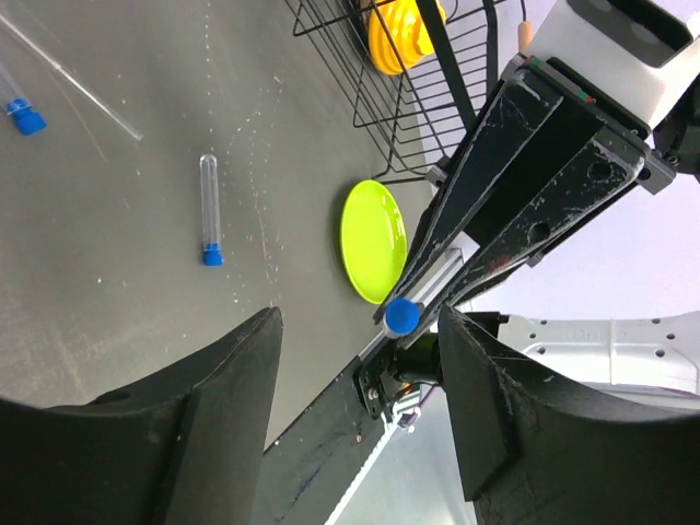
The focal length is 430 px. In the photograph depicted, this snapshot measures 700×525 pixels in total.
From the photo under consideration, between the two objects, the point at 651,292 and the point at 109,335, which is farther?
the point at 651,292

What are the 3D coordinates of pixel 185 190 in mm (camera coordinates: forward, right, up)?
(323, -129, 55)

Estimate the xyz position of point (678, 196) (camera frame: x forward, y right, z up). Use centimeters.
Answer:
(62.6, 47.9, 9.9)

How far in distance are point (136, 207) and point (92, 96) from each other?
7.3cm

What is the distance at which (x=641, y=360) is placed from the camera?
394 millimetres

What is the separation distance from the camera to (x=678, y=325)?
0.393m

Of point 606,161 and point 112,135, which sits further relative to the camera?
point 112,135

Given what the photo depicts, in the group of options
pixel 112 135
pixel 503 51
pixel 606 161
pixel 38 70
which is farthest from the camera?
pixel 503 51

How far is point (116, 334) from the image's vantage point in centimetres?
27.4

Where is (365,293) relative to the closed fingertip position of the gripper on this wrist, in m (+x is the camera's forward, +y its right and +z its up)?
(0.355, 0.011, -0.017)

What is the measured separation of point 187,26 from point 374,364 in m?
0.391

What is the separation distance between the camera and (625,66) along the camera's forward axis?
158 mm

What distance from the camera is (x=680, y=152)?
0.216 metres

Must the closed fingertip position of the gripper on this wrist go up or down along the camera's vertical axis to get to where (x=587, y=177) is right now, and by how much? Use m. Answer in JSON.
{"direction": "up", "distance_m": 0.052}

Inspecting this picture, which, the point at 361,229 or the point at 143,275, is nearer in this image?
the point at 143,275

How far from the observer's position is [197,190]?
332 mm

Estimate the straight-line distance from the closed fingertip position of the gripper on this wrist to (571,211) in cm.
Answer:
9.7

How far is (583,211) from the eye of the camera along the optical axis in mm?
169

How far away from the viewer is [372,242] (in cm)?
54.1

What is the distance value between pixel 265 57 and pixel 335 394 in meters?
0.349

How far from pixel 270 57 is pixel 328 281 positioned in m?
0.233

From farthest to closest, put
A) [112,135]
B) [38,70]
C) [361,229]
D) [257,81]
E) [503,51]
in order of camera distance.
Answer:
[503,51] → [361,229] → [257,81] → [112,135] → [38,70]

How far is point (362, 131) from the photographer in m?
0.550

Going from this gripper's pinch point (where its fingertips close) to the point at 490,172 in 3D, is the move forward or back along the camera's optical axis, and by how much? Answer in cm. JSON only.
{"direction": "forward", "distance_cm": 3.0}

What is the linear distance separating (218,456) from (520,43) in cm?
67.9

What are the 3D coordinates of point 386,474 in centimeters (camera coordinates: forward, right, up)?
(53.6, 3.9, -26.6)

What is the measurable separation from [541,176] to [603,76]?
0.140 feet
